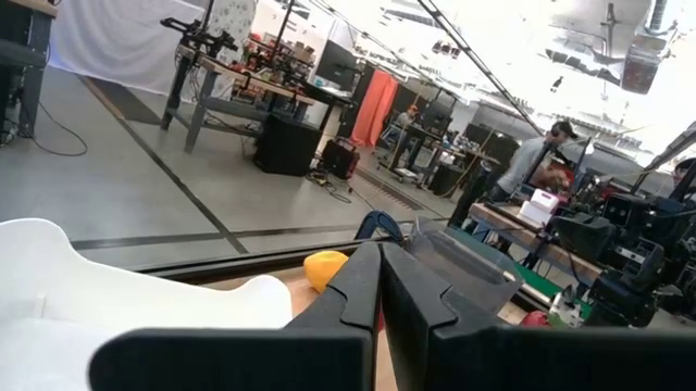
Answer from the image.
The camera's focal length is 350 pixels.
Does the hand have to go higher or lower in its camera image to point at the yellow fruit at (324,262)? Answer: down
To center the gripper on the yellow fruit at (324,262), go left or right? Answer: left
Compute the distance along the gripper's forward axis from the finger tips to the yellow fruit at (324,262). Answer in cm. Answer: 28.3
